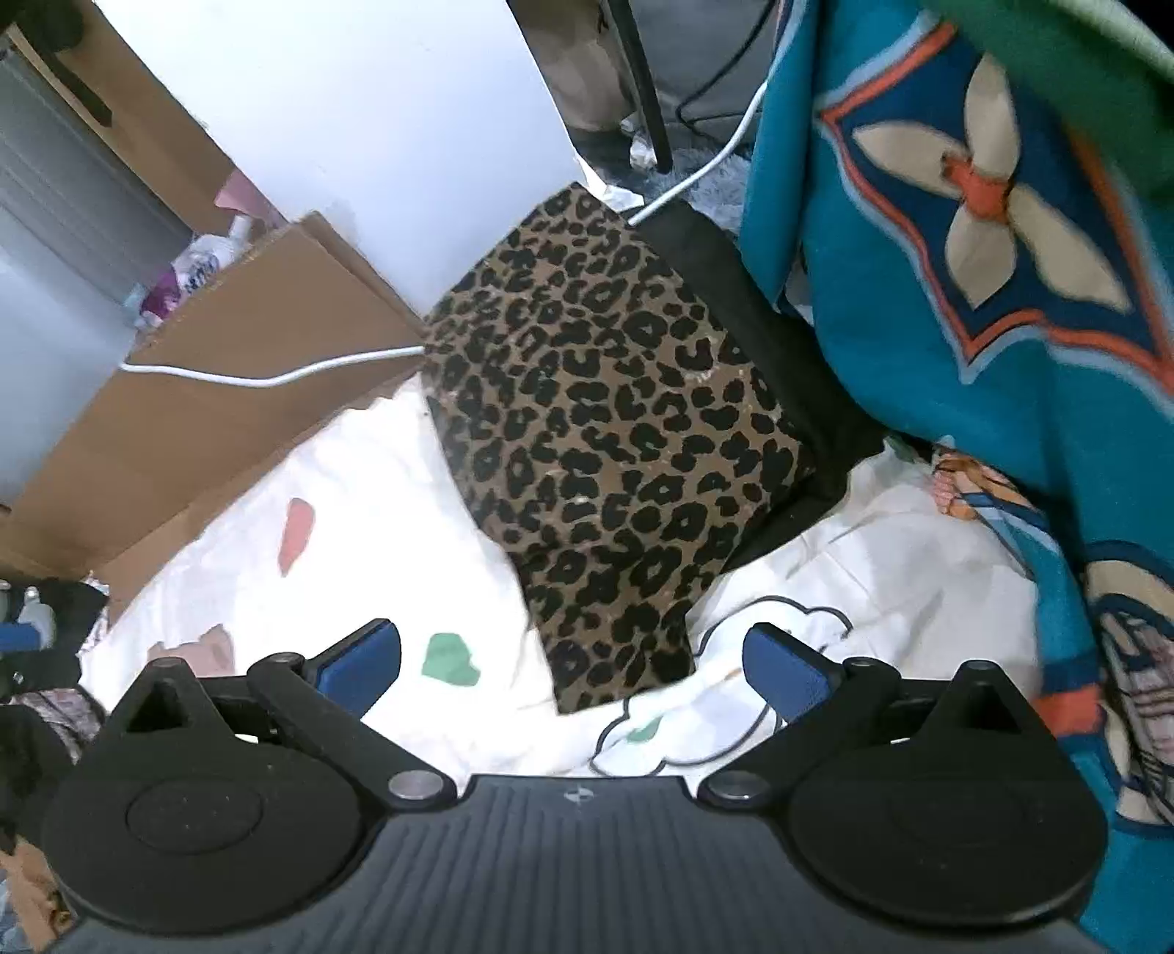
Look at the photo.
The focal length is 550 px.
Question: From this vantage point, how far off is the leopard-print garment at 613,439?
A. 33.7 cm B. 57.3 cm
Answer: A. 33.7 cm

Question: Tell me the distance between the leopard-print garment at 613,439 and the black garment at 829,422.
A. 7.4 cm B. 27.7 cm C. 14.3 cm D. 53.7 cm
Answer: C. 14.3 cm

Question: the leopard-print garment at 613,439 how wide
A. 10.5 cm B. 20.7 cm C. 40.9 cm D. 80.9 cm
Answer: B. 20.7 cm

